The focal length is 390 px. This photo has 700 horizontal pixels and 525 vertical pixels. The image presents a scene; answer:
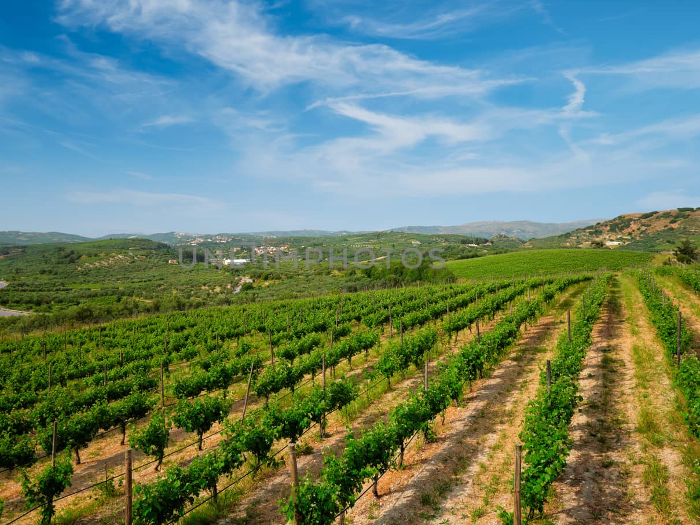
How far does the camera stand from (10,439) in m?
9.48

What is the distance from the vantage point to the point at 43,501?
7245mm

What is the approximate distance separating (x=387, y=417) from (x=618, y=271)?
63.4 m

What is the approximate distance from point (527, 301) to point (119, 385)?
24901mm

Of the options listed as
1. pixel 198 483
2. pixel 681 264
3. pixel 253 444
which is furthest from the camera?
pixel 681 264

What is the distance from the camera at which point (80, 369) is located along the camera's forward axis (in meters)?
19.9

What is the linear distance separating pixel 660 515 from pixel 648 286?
29712 mm

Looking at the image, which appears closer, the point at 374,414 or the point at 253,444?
the point at 253,444

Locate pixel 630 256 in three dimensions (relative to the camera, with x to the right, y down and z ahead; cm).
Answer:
(4842, -109, 7378)

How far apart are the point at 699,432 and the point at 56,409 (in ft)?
56.6

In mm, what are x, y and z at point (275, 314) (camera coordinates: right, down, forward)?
(-7364, 5081, 37102)

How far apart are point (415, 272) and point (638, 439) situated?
64.9m

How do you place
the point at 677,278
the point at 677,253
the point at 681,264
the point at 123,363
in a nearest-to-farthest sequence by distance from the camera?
the point at 123,363, the point at 677,278, the point at 681,264, the point at 677,253

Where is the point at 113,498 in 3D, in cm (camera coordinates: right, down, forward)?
(-553, 549, 857)

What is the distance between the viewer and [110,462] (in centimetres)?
1110

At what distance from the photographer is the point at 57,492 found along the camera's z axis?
287 inches

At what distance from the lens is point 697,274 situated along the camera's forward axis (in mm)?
33933

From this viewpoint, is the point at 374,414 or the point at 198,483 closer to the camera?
the point at 198,483

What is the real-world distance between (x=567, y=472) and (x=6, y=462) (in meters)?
13.4

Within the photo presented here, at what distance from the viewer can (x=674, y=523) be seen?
725 cm

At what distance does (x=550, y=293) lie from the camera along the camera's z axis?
31.5 metres

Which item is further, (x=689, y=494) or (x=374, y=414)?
(x=374, y=414)

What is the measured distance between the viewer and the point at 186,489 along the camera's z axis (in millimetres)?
6846
